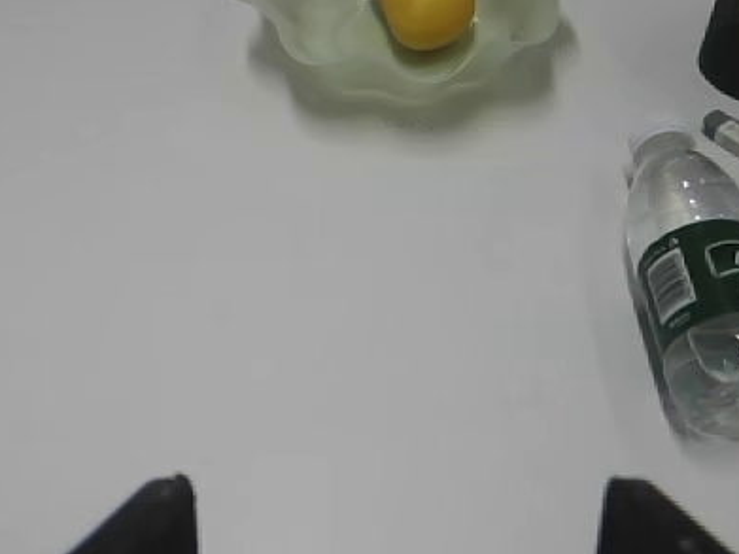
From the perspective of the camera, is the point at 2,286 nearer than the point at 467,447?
No

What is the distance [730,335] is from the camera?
380 mm

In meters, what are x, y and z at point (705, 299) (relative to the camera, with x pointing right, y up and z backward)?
(0.141, -0.010, -0.391)

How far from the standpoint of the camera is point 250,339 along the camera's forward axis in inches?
17.29

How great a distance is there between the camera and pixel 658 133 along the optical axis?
476mm

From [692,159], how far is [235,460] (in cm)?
25.9

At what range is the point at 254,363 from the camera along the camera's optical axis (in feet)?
1.411

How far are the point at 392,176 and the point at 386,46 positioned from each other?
12.2 cm

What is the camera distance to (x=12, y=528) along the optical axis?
1.229ft

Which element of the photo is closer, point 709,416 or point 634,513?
point 634,513

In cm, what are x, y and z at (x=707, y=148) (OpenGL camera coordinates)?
(19.3, 7.3, -53.5)

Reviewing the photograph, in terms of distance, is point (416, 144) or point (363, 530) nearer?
point (363, 530)

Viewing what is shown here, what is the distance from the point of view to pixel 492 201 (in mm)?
504

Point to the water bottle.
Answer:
[719,309]

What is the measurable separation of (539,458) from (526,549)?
43 millimetres

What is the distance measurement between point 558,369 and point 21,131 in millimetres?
334

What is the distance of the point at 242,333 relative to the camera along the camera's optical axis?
1.450 ft

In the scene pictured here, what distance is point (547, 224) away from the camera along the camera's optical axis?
0.493m
